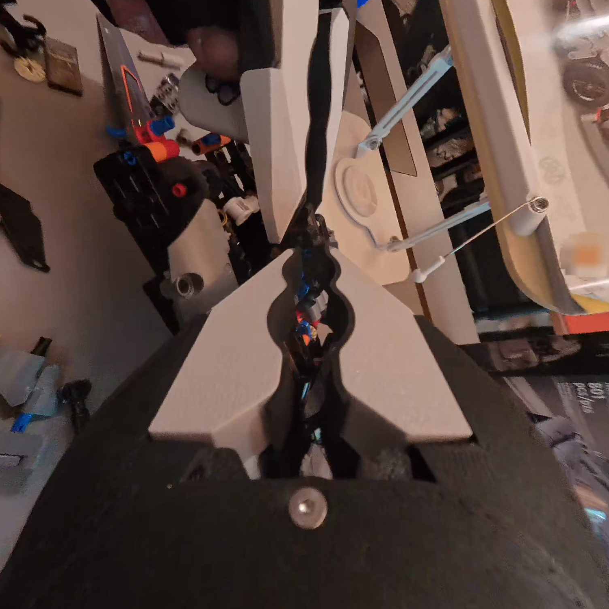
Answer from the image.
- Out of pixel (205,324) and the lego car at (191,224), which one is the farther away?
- the lego car at (191,224)
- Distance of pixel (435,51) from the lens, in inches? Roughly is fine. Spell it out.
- seventy-two inches
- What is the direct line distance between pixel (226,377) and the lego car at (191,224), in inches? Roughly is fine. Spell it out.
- three inches
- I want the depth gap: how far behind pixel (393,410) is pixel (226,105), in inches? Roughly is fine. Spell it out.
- two inches
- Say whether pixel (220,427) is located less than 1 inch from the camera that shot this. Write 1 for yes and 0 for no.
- 0
